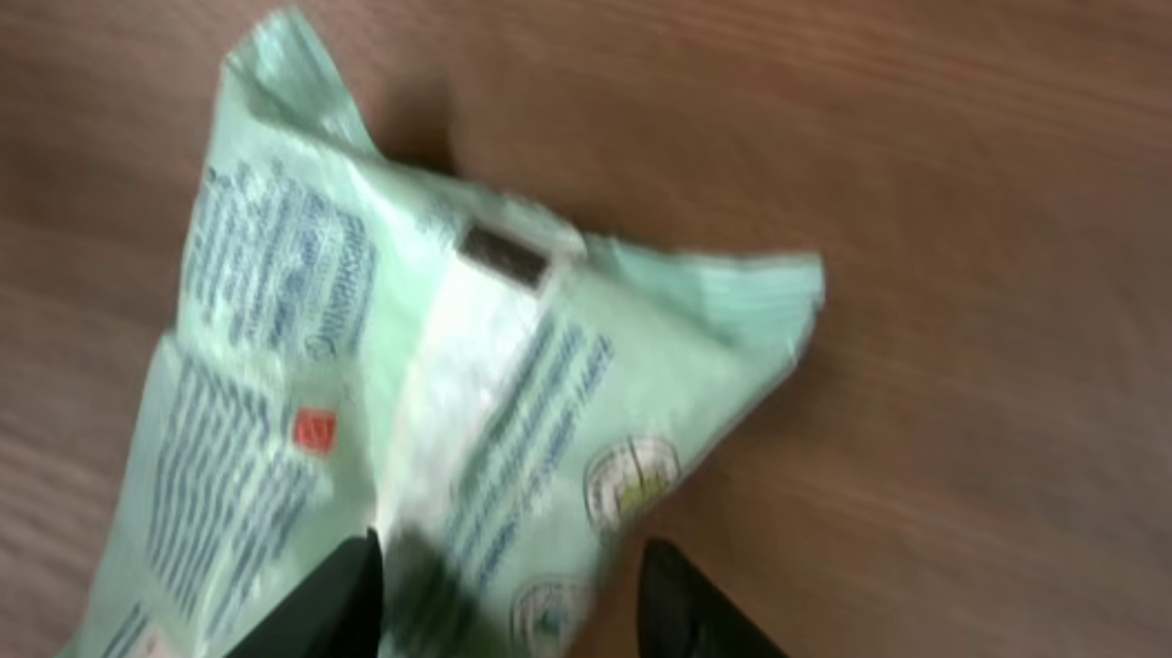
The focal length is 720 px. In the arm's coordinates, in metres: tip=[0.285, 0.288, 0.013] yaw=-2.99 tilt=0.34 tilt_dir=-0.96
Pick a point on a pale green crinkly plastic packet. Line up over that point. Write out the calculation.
Pale green crinkly plastic packet: at (450, 354)
Where the gripper would land: (507, 571)
Gap right in the image ≈ -0.007 m
Gap up in the image ≈ 0.029 m
Image right, in the arm's axes = (cos(yaw), sin(yaw)) = (cos(-2.99), sin(-2.99)) = (-0.989, -0.151)
Image up, in the arm's axes = (-sin(yaw), cos(yaw)) = (0.151, -0.989)
Move = gap right · image right + gap up · image up = -0.007 · (-0.989, -0.151) + 0.029 · (0.151, -0.989) = (0.011, -0.028) m
New position = tip + move = (0.285, 0.288) + (0.011, -0.028) = (0.296, 0.260) m
Length of the move = √(0.011² + (-0.028)²) = 0.030 m
Lined up before the move (within 0.02 m)? 0.030 ≥ 0.02, so no
